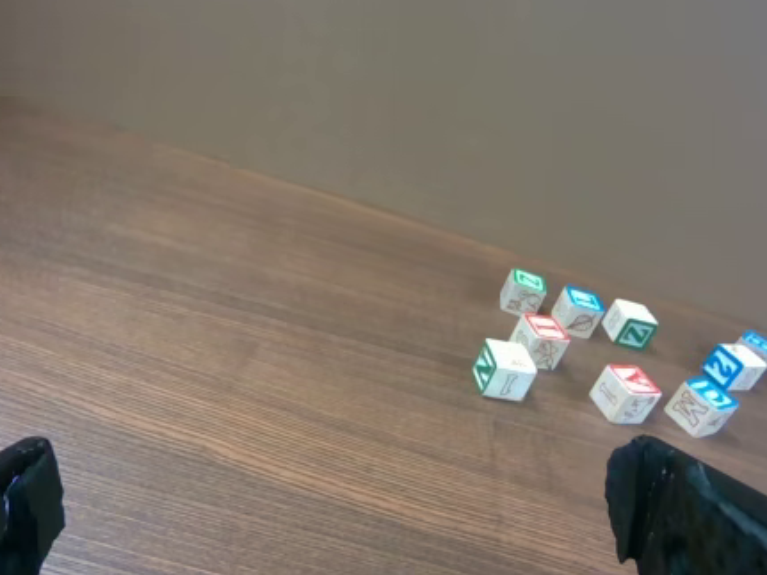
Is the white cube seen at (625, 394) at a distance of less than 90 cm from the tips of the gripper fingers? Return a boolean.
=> true
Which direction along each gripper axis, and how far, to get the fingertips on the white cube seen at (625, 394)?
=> right by 19.8 cm; down by 19.0 cm; forward by 25.4 cm
